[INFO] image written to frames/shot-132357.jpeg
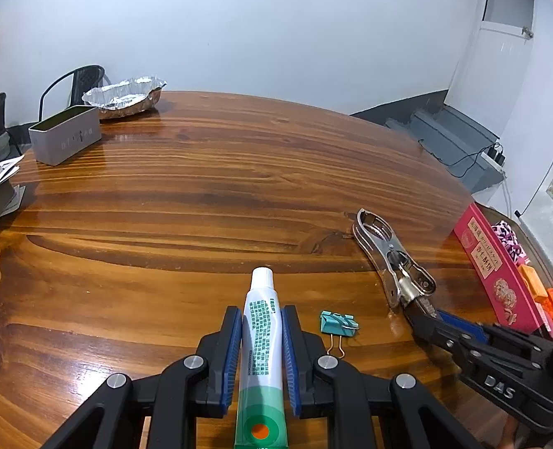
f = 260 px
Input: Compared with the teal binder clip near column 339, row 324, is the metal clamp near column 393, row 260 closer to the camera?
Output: No
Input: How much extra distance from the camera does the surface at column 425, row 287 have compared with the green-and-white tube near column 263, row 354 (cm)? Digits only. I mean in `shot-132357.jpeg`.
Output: 10.0
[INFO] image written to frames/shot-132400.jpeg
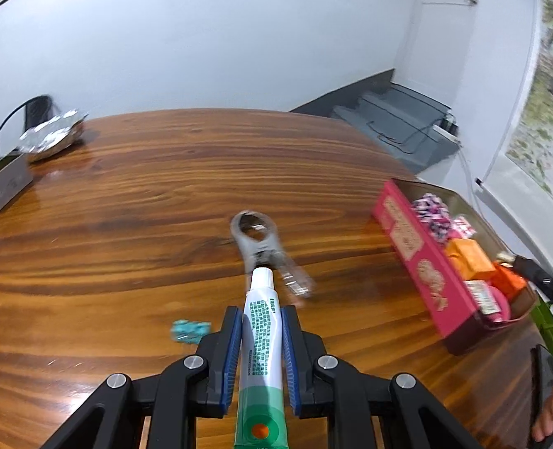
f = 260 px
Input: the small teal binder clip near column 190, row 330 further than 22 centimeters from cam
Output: No
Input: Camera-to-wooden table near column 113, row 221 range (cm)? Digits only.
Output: 25.6
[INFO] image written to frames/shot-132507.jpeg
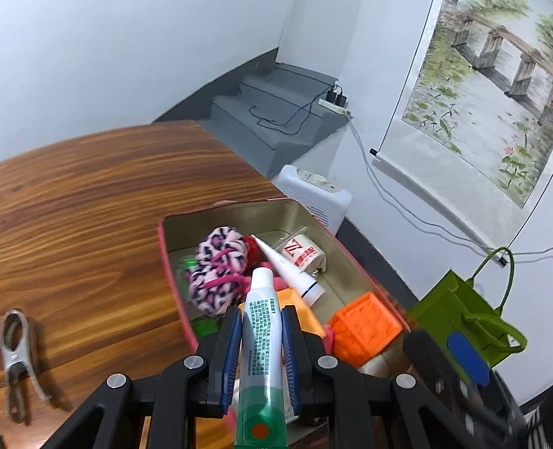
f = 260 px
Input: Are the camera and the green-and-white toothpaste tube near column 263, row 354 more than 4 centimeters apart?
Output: Yes
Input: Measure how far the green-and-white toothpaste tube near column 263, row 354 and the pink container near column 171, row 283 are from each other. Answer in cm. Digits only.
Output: 12.3
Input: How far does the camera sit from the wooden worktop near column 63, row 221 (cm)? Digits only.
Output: 27.2
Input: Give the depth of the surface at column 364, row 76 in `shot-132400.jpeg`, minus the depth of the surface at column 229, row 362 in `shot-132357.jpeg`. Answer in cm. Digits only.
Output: 163.3
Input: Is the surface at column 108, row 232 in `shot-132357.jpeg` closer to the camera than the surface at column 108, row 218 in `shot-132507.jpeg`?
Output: Yes
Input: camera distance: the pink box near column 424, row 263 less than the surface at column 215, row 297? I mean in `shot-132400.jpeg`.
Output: No
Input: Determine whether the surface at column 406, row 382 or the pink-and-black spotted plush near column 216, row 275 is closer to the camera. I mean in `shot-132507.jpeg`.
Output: surface at column 406, row 382
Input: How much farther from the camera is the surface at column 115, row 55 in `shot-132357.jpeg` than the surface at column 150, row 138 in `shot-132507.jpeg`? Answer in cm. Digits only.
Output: 78.2
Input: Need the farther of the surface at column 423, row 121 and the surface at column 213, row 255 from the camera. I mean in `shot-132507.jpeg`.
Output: surface at column 423, row 121
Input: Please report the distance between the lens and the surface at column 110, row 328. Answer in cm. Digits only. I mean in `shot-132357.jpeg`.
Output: 13.4
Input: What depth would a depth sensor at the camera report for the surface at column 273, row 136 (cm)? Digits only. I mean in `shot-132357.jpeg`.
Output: 42.6
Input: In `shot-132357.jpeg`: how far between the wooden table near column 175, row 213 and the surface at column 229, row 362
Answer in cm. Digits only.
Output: 18.4
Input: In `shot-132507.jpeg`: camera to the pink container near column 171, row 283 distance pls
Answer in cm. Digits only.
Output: 19.0
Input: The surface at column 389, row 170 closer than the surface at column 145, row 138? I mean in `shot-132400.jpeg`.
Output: No
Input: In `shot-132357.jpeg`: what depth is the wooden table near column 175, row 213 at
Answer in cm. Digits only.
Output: 23.2
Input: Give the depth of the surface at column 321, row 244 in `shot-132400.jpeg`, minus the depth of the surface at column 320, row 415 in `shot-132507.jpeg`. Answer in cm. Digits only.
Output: 22.2
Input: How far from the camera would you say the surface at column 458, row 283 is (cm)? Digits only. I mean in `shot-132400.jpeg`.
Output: 19.6
